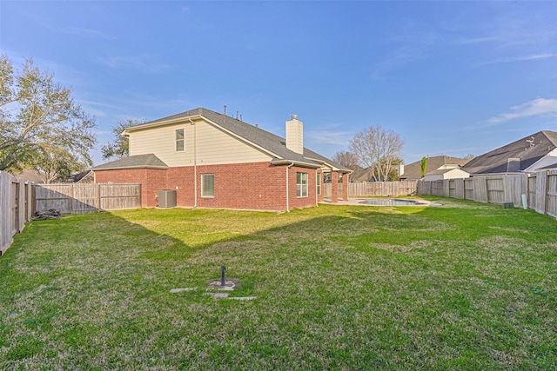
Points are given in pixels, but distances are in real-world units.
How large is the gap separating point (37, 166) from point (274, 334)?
30.5 m

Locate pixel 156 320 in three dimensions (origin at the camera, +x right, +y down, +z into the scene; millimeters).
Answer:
(-1298, 1432, 3004)

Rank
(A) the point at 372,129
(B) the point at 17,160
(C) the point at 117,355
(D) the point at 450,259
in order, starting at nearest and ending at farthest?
1. (C) the point at 117,355
2. (D) the point at 450,259
3. (B) the point at 17,160
4. (A) the point at 372,129

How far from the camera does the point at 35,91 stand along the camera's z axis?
20469 millimetres

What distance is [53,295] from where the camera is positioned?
3.71 m

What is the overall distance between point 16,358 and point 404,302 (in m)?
3.81

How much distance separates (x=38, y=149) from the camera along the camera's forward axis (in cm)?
2159

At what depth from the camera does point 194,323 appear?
2.91 metres

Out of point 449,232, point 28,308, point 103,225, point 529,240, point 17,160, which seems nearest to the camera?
point 28,308

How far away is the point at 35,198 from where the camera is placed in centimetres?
1302

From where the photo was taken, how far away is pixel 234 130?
14.9 m

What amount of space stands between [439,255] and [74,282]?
6301mm

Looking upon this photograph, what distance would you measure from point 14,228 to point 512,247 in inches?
489

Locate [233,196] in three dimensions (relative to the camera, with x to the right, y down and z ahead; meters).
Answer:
(-2.35, 0.59, 14.82)

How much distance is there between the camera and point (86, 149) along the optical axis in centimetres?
2314

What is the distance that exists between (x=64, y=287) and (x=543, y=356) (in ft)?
18.0

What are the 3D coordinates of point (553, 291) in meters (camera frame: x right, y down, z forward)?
(3.50, 1.35, 3.61)

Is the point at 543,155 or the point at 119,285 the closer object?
the point at 119,285

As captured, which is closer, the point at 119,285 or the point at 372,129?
the point at 119,285

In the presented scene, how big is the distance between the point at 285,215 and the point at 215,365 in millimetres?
10122

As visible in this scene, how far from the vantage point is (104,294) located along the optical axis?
376cm

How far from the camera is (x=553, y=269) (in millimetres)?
4441

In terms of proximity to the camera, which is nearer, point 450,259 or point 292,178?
point 450,259
